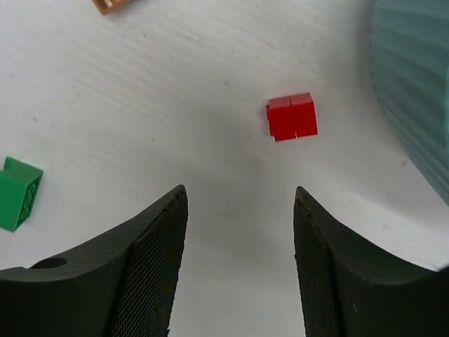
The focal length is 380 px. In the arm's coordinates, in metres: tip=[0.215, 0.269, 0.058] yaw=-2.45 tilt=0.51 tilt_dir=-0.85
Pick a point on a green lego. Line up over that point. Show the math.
Green lego: pixel (12, 186)
Going straight down, the gripper lands at: (244, 152)
Error right in the image ≈ -0.113 m
Error up in the image ≈ -0.013 m
Image right, in the arm's axes = (cos(yaw), sin(yaw)) = (cos(-2.45), sin(-2.45)) = (-0.770, -0.638)
Image up, in the arm's axes = (-sin(yaw), cos(yaw)) = (0.638, -0.770)
Move = error right × image right + error up × image up = -0.113 × (-0.770, -0.638) + (-0.013) × (0.638, -0.770) = (0.079, 0.082) m
New position = tip + move = (0.215, 0.269) + (0.079, 0.082) = (0.294, 0.351) m
Distance to move = √(0.079² + 0.082²) = 0.114 m
Lined up before the move (within 0.02 m)? 0.114 ≥ 0.02, so no
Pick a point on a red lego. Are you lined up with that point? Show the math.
Red lego: pixel (290, 114)
Going straight down, the gripper lands at: (244, 152)
Error right in the image ≈ 0.021 m
Error up in the image ≈ 0.024 m
Image right, in the arm's axes = (cos(yaw), sin(yaw)) = (cos(-2.45), sin(-2.45)) = (-0.770, -0.638)
Image up, in the arm's axes = (-sin(yaw), cos(yaw)) = (0.638, -0.770)
Move = error right × image right + error up × image up = 0.021 × (-0.770, -0.638) + 0.024 × (0.638, -0.770) = (-0.001, -0.032) m
New position = tip + move = (0.215, 0.269) + (-0.001, -0.032) = (0.214, 0.237) m
Distance to move = √((-0.001)² + (-0.032)²) = 0.032 m
Lined up (within 0.02 m)? 0.032 ≥ 0.02, so no
